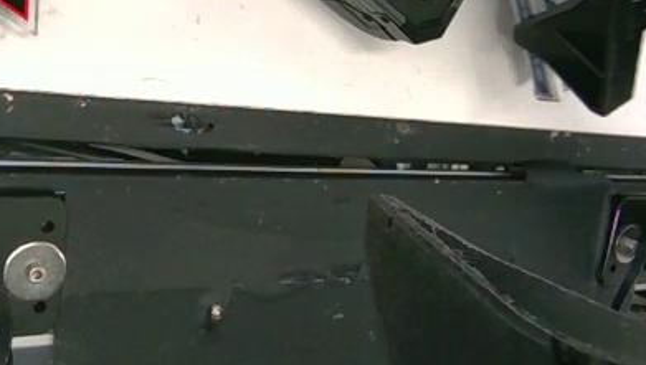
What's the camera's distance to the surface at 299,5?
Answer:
About 14.9in
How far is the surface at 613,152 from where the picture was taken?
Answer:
About 22.5in
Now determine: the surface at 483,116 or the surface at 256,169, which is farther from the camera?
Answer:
The surface at 483,116
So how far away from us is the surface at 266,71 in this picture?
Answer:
About 14.8in
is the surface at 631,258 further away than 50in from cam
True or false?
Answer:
False
